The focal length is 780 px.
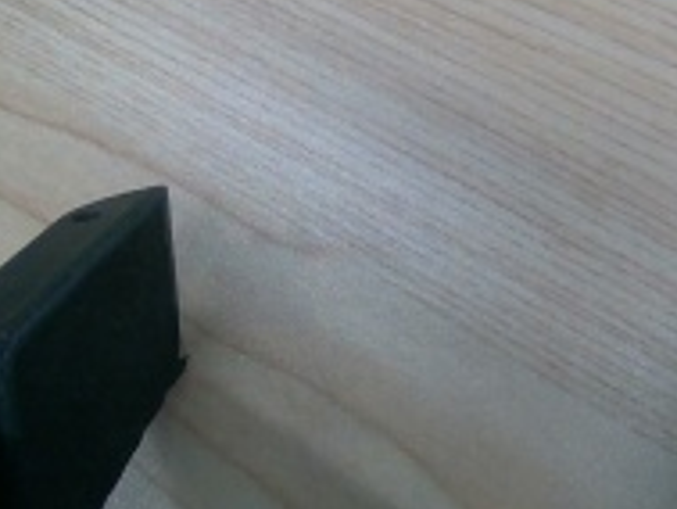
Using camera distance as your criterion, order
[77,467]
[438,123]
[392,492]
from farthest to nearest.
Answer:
1. [438,123]
2. [392,492]
3. [77,467]

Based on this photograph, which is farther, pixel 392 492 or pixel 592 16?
pixel 592 16

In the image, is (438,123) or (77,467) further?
(438,123)

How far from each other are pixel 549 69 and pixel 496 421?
0.179 ft

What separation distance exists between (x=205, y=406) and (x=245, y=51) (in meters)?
0.056

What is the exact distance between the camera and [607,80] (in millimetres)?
115

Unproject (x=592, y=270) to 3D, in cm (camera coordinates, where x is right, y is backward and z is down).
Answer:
(3.4, -10.3, 0.2)

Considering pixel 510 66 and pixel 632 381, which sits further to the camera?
pixel 510 66

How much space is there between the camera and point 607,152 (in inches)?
4.33

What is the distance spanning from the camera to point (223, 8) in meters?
0.127

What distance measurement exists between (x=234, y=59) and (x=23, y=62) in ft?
0.110

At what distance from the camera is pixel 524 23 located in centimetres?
12.0

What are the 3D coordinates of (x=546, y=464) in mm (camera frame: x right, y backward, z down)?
(25, -94, 25)

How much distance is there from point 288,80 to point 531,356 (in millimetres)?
55

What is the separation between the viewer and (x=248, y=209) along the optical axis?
111 millimetres

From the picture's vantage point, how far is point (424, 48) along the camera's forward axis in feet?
0.394

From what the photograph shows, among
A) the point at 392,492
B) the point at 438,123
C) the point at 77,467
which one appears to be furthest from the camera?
the point at 438,123

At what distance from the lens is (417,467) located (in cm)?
9.5

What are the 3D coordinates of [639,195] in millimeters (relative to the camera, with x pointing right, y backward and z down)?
(43, -107, -8)

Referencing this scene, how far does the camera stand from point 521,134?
0.368 ft

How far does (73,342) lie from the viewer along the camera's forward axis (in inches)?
2.67

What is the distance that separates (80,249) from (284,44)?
0.062 metres
